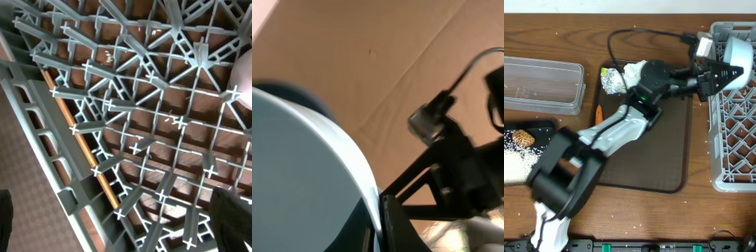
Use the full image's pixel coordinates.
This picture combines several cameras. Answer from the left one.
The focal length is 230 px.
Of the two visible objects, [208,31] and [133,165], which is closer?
[208,31]

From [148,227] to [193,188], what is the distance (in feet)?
0.273

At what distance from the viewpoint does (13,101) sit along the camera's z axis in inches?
10.88

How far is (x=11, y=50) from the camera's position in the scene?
1.045 ft

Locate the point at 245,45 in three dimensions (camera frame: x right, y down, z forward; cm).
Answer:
(13.6, -9.2, 26.8)

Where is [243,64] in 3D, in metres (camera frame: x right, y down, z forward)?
(0.112, -0.059, 0.223)

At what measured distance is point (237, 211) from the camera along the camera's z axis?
82 mm

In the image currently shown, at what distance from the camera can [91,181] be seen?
32.2cm

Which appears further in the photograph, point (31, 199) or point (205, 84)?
point (31, 199)

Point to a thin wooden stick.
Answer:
(70, 122)

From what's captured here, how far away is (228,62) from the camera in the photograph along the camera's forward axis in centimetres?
27.4

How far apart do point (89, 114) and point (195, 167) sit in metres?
0.169

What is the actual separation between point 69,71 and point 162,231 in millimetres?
269

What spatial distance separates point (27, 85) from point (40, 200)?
0.677ft

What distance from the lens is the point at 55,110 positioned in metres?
0.333

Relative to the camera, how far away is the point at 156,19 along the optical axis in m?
0.303

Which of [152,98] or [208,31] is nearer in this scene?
[208,31]

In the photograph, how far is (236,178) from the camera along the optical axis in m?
0.281
